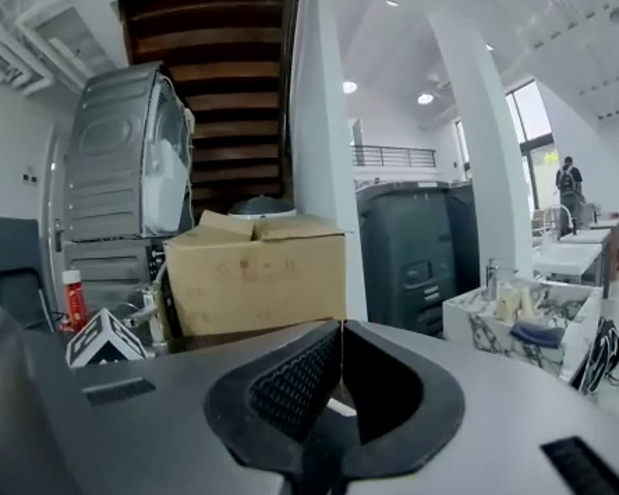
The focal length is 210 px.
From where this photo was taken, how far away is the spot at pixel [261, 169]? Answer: about 224.1 cm
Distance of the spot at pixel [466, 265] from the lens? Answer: about 111.2 cm
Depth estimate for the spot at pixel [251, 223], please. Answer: about 109.9 cm
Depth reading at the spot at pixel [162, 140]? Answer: about 87.6 cm
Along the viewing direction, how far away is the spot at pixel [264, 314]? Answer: about 62.8 cm
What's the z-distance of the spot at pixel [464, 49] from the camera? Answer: about 68.8 cm
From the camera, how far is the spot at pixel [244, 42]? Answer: about 110.6 cm
